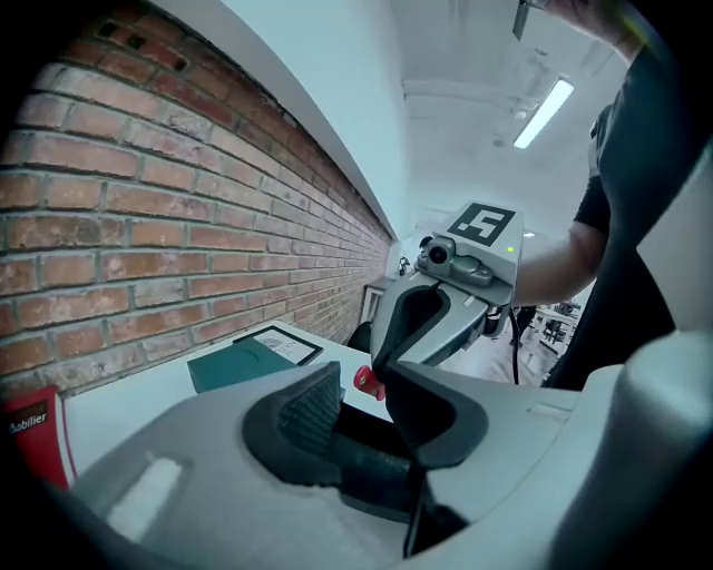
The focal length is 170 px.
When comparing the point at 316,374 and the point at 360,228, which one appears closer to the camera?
the point at 316,374

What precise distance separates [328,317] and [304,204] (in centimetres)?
69.6

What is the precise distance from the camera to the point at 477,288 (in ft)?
0.427

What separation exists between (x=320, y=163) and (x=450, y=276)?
734mm

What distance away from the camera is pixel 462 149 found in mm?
1962

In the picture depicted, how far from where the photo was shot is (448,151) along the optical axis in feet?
6.812

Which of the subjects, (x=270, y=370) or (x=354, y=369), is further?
(x=354, y=369)

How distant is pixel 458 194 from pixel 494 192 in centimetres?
64.0

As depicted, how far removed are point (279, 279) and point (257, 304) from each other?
0.120 m

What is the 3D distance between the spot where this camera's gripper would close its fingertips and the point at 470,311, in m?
0.089

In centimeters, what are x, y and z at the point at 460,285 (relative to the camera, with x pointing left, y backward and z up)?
(-9.3, -14.0, -0.3)

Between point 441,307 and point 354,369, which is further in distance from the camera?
point 354,369

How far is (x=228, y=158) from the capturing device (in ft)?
0.942

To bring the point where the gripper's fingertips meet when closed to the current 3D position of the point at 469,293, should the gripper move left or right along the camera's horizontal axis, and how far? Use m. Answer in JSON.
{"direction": "right", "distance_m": 0.089}

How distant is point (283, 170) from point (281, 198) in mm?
93

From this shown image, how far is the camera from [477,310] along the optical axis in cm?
12.0

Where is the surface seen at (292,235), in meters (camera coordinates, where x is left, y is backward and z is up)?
(0.249, -0.589, 0.176)

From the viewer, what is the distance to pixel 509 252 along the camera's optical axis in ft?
0.357

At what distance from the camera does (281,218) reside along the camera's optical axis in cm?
51.6

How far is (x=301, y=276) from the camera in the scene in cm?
70.1

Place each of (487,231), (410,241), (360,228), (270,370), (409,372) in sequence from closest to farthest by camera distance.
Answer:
(409,372), (487,231), (270,370), (360,228), (410,241)

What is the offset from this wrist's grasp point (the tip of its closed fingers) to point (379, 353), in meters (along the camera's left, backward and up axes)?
(-0.008, -0.015, -0.002)

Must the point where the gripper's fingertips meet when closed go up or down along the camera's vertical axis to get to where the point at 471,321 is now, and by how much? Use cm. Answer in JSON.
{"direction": "up", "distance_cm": 2.3}

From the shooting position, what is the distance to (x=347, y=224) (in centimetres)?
102.8

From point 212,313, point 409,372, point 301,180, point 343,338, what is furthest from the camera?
point 343,338

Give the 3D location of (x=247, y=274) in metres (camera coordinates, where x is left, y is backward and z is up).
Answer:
(0.326, -0.439, 0.024)

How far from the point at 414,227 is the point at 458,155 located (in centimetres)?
185.5
